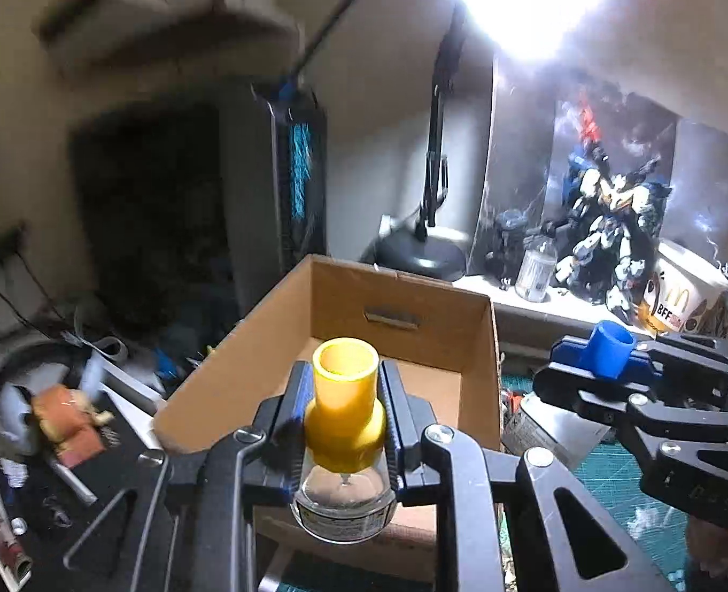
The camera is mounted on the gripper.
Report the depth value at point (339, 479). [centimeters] roughly 9 centimeters
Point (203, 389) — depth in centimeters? roughly 27 centimeters
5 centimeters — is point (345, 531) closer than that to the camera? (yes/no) no
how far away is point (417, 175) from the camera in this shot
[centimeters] roughly 55 centimeters
